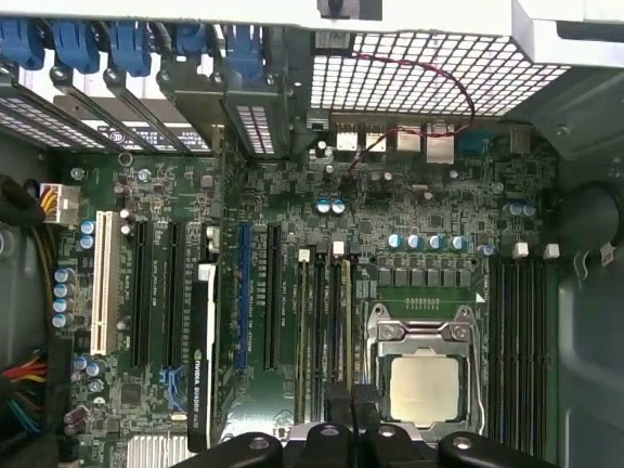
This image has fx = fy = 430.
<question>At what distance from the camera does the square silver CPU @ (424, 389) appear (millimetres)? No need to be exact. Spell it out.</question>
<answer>Two hundred sixty-four millimetres.</answer>
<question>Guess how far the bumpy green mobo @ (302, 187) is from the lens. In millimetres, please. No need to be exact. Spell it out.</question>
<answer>Two hundred seventy-seven millimetres.</answer>
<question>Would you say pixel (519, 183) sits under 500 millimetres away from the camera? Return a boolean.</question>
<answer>True</answer>
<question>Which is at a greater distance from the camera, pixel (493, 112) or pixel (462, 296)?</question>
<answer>Pixel (462, 296).</answer>
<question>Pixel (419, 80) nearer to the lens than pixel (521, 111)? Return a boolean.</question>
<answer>True</answer>
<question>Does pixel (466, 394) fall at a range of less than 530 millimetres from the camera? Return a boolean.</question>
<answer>True</answer>
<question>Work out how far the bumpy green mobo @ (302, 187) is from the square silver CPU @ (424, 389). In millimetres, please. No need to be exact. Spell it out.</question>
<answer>One hundred forty-eight millimetres.</answer>
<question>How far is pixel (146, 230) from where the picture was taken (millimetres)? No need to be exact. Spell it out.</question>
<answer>Two hundred sixty-six millimetres.</answer>
